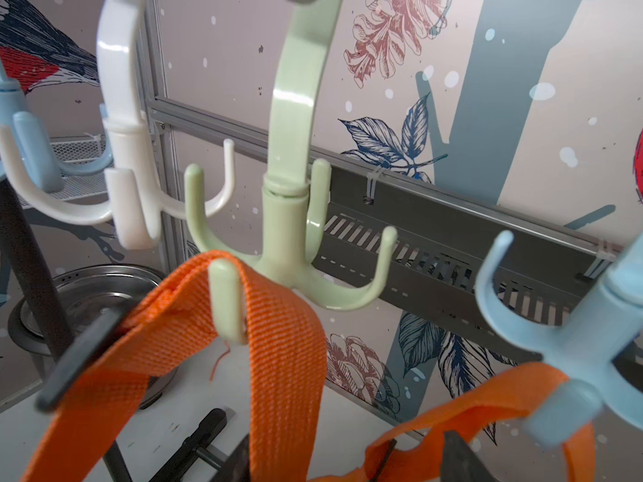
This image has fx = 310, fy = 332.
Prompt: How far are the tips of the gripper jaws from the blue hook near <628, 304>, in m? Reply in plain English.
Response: Straight-line range from the fingertips to the blue hook near <628, 304>: 0.087 m.

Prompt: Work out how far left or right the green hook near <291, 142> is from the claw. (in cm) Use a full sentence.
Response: To line the gripper up with the green hook near <291, 142>, it needs to move 2.0 cm left.

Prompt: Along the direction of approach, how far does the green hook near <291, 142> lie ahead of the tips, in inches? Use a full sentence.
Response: The forward offset of the green hook near <291, 142> from the gripper's fingertips along the approach axis is 1.6 in.

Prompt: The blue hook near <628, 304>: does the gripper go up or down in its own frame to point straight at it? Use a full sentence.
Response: In the end effector's frame, the vertical direction toward the blue hook near <628, 304> is up.

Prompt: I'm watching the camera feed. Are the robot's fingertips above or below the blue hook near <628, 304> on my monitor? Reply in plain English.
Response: In the shot, the robot's fingertips are below the blue hook near <628, 304>.

